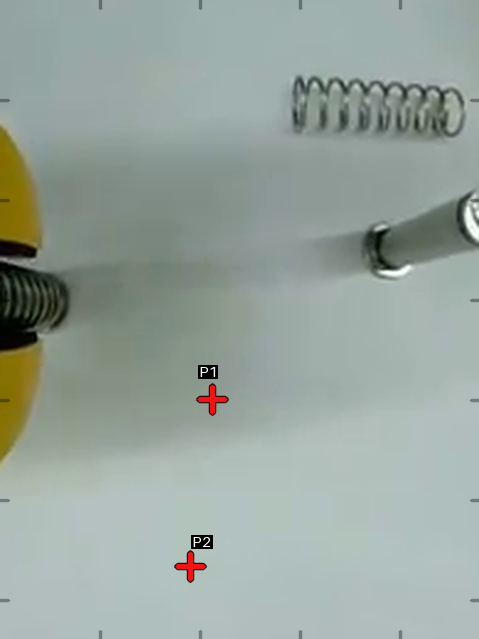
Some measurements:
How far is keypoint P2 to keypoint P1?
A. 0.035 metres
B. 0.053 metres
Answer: B
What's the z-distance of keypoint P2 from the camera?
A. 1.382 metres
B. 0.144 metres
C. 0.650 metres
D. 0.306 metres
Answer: B
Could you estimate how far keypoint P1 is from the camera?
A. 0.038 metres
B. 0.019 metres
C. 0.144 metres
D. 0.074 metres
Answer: C
